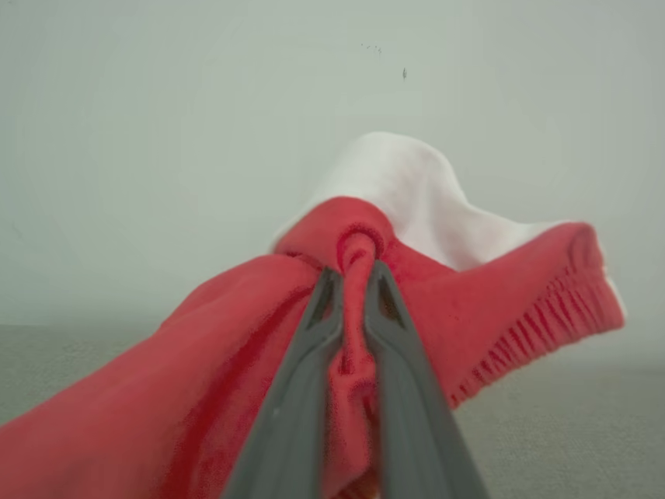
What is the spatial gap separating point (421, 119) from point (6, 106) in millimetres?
408

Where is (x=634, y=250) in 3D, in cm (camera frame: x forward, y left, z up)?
(44.9, -37.5, -0.1)

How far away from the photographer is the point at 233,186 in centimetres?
40.7

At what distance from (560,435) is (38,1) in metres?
0.593

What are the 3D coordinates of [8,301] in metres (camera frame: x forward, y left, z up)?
(0.450, 0.386, -0.063)

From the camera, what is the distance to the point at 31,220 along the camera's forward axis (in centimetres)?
41.4

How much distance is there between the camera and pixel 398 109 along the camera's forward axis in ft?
1.252

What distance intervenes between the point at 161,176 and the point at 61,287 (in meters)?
0.190

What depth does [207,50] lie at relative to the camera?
35.8 centimetres

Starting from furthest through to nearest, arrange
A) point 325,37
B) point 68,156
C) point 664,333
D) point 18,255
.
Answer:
point 664,333
point 18,255
point 68,156
point 325,37

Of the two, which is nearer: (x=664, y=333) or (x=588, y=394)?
(x=588, y=394)

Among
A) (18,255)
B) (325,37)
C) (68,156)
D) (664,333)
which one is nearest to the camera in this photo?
(325,37)

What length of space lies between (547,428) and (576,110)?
316 mm

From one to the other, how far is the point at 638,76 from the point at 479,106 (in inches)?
6.63

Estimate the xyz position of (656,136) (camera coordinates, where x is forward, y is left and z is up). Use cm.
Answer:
(39.6, -35.5, 12.5)

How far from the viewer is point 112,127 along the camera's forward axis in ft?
1.252

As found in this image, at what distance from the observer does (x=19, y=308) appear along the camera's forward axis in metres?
0.453

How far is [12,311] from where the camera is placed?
45.4cm

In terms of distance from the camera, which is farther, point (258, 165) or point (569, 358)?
point (569, 358)

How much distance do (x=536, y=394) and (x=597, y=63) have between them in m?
0.335

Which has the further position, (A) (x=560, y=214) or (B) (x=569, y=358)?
(B) (x=569, y=358)

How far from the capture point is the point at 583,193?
0.419m

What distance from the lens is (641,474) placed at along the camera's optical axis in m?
0.274
